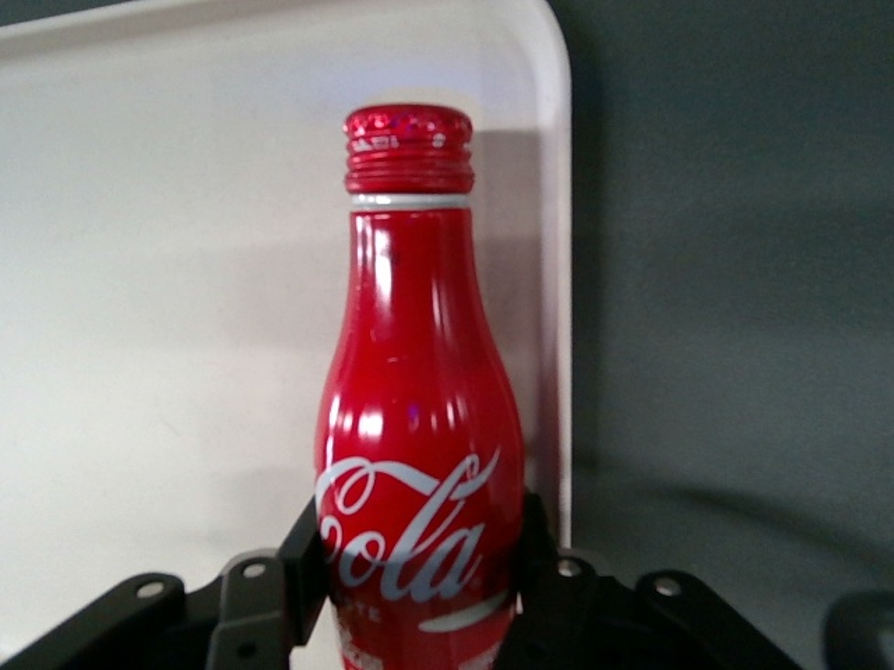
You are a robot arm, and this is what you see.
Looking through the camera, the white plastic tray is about 7.1 inches away.
